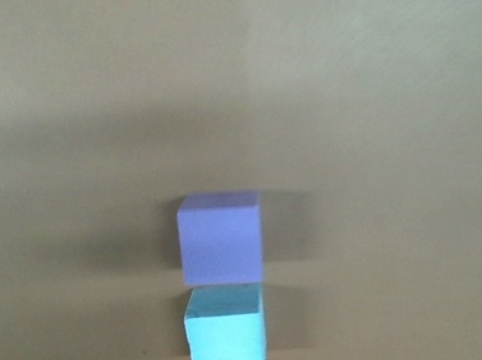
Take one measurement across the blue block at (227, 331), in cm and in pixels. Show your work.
Physical size ~ 6.3 cm
Edge pixels: (187, 334), (264, 330)
Apparent size = sqrt((264 - 187)**2 + (334 - 330)**2) = 77 px
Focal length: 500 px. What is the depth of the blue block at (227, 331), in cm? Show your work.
Distance from the camera = focal length * physical size / apparent size = 500 * 6.3 / 77 = 40.9 cm
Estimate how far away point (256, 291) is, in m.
0.425
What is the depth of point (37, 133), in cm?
42.1
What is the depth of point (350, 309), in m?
0.448
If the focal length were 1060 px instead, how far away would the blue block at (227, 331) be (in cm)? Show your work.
Distance from the camera = focal length * physical size / apparent size = 1060 * 6.3 / 77 = 86.7 cm
